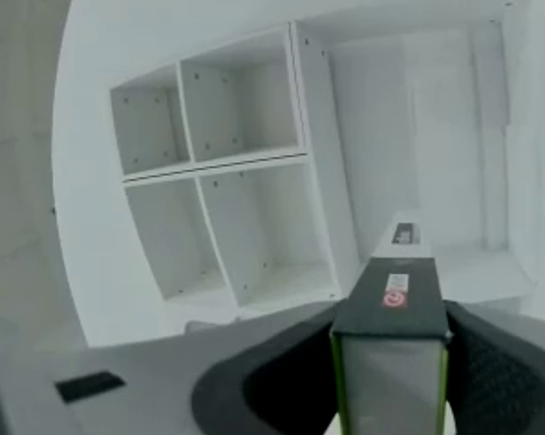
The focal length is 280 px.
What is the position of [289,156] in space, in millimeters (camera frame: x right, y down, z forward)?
(35, -135, 620)

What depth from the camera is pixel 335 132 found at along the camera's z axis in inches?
30.00

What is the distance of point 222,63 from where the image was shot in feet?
2.463

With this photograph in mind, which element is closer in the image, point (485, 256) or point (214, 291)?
point (485, 256)

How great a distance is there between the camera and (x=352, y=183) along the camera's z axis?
2.734 feet

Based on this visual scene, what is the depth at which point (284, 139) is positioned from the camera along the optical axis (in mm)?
879

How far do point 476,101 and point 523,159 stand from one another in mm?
224

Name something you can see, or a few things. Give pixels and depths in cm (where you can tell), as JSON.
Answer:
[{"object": "book", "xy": [392, 432]}, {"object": "shelf", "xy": [266, 176], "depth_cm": 94.6}]

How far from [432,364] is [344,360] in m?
0.026

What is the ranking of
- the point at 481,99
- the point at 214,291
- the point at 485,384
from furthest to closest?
the point at 214,291
the point at 481,99
the point at 485,384

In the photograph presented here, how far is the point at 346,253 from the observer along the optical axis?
779mm

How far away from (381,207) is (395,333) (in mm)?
804

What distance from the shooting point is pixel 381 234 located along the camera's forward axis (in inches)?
33.40

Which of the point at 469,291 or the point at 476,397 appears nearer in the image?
the point at 476,397

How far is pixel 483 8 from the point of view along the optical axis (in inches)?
14.57

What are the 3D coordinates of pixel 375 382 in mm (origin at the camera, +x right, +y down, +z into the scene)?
(27, 52, 77)

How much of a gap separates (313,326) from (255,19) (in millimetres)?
636

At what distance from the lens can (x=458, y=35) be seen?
20.71 inches
